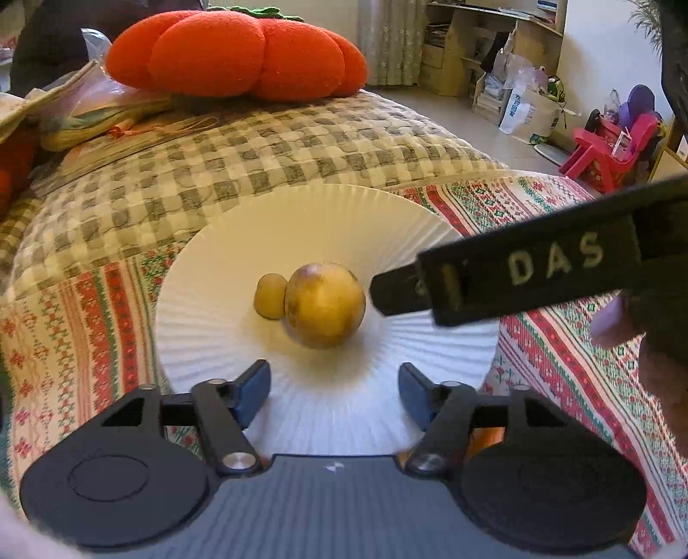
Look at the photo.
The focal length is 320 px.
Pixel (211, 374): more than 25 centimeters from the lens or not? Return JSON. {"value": false}
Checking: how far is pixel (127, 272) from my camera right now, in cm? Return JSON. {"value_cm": 22.3}
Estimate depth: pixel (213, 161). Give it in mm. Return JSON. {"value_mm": 257}
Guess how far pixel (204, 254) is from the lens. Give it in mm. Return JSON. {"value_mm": 216}
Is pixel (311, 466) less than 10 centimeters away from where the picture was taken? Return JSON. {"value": true}
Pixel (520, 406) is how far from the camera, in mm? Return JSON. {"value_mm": 76}
